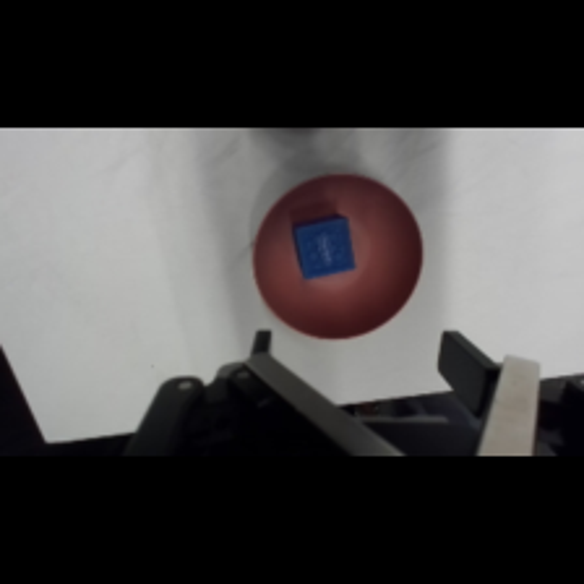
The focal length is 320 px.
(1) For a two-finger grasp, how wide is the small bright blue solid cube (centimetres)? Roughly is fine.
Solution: The width of the small bright blue solid cube is 6 centimeters.
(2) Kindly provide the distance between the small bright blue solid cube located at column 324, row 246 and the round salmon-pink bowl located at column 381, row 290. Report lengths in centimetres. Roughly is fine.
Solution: In the real scene, the small bright blue solid cube and the round salmon-pink bowl are separated by 9 centimeters, point to point.
